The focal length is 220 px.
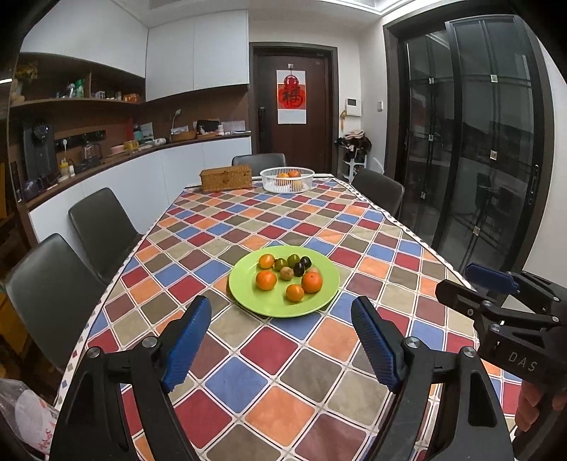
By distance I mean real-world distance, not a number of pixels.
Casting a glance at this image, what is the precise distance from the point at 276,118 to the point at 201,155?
97.0 cm

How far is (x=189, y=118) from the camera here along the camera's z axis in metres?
1.863

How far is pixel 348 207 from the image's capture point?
793 mm

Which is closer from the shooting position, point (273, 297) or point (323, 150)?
point (273, 297)

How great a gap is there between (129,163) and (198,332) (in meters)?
1.616

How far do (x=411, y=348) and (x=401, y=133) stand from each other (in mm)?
2146

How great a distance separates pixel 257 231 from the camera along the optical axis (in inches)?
25.36

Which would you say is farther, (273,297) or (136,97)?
(136,97)

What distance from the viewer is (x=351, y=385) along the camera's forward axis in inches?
9.53

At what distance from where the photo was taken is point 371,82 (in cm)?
169.8

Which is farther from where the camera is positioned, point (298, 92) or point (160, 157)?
point (298, 92)

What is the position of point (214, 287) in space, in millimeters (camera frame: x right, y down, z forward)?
(-137, 96, 430)

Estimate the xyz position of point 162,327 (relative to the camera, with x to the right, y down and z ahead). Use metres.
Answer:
(-0.215, 0.156, 0.331)

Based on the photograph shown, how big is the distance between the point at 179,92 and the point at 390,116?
6.339 feet

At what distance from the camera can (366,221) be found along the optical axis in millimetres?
697

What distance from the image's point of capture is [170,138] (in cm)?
188.4

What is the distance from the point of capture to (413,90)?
132.2 cm

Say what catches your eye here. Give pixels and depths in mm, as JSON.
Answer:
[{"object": "table", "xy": [220, 330], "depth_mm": 336}, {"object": "fruits", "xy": [289, 275], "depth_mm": 428}, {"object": "green plate", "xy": [248, 294], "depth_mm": 396}]
